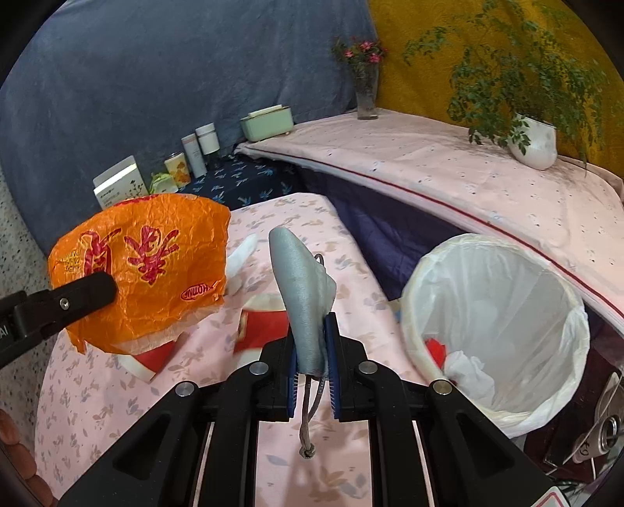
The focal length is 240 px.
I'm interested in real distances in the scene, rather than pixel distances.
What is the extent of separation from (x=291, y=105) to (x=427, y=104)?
62.2 cm

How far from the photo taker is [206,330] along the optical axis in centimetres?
26.3

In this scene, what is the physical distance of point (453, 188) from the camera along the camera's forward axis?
13.23 inches

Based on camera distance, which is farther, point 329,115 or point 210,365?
point 329,115

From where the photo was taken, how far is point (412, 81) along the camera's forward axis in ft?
2.544

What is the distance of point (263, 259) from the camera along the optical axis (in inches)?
13.60

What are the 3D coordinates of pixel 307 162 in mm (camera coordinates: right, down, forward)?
(-16, -255, 583)

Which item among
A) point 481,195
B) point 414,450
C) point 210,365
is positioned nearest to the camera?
point 414,450

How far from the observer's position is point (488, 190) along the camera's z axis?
12.97 inches

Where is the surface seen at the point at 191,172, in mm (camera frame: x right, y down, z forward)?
(-512, -376, 877)

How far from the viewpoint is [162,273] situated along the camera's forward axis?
0.119 metres

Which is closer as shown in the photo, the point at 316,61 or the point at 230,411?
the point at 230,411

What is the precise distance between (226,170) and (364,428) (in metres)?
0.951

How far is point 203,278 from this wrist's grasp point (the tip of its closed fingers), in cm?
7.7

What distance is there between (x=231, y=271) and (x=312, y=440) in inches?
7.53

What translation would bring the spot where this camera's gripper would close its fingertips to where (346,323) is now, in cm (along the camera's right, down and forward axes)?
(3.3, 2.5, 11.1)

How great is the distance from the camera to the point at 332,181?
2.461ft

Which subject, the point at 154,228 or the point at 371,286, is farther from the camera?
the point at 371,286

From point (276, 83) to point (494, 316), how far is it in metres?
1.128

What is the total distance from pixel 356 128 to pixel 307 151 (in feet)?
1.086

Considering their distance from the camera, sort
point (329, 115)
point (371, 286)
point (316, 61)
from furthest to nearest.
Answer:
point (329, 115) → point (316, 61) → point (371, 286)

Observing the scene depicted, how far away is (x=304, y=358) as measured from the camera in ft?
0.292

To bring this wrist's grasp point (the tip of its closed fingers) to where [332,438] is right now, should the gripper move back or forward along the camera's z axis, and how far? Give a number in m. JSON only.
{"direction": "forward", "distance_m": 0.029}

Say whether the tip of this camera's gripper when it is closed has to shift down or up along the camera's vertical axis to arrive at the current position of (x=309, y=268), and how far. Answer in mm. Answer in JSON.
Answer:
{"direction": "up", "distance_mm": 34}

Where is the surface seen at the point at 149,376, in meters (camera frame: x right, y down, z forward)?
(-0.192, 0.133, 0.211)

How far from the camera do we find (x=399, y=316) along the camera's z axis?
240mm

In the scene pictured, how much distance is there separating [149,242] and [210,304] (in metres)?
0.057
